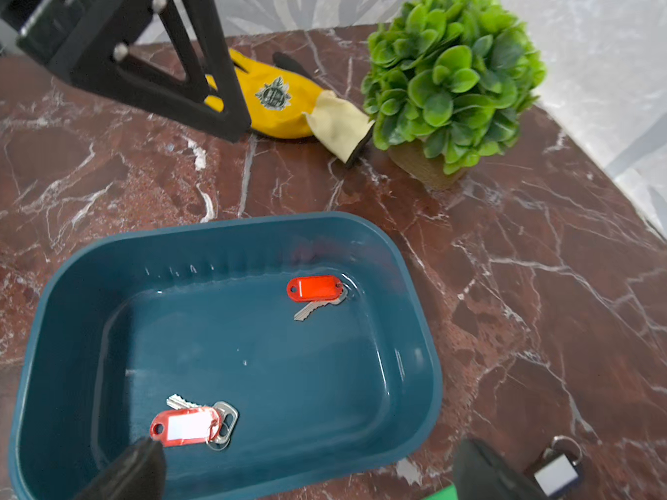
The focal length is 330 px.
Measured at the fingertips, my distance to the orange-red tag at (178, 427) is 18 cm.
From the lens, the red-orange tag at (310, 289) is about 29 cm away.
